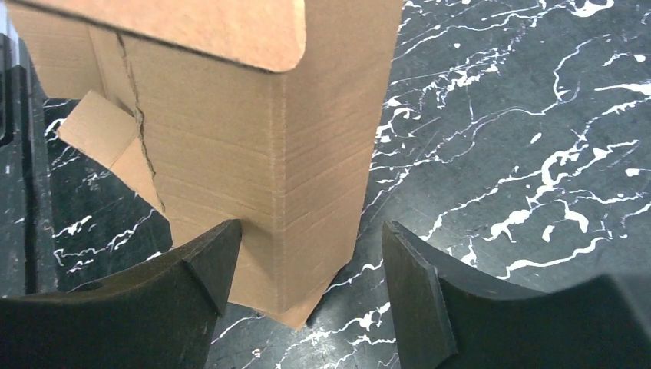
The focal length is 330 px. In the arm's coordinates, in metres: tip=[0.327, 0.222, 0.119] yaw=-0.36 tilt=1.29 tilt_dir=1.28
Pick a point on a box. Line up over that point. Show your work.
Box: at (216, 101)
Spot straight below the gripper: (314, 232)
Error right in the image ~ -0.018 m
Error up in the image ~ 0.031 m
Image right, in the arm's axes = (cos(yaw), sin(yaw)) = (cos(-0.36), sin(-0.36)) = (0.936, -0.352)
Image up, in the arm's axes = (-sin(yaw), cos(yaw)) = (0.352, 0.936)
Move = error right * image right + error up * image up = -0.018 * (0.936, -0.352) + 0.031 * (0.352, 0.936) = (-0.006, 0.035) m
New position = tip + move = (0.327, 0.222) + (-0.006, 0.035) = (0.321, 0.257) m
Distance to move = sqrt((-0.006)**2 + 0.035**2) = 0.036 m
Already lined up (within 0.02 m)? 0.036 >= 0.02, so no
